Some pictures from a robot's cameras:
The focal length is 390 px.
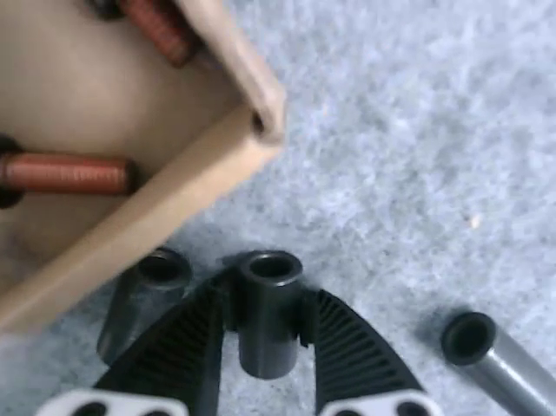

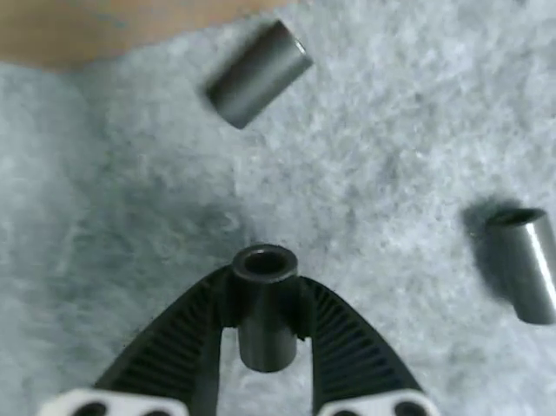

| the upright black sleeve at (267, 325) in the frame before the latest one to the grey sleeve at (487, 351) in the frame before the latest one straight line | 0.060 metres |
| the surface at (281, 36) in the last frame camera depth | 0.124 metres |
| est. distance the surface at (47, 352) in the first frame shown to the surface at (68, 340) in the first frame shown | 0.010 metres |
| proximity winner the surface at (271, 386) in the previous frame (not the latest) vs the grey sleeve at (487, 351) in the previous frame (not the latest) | the grey sleeve at (487, 351) in the previous frame (not the latest) |
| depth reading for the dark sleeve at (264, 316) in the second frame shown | 0.111 metres |
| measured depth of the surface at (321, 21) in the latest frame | 0.134 metres |
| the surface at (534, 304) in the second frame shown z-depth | 0.124 metres |
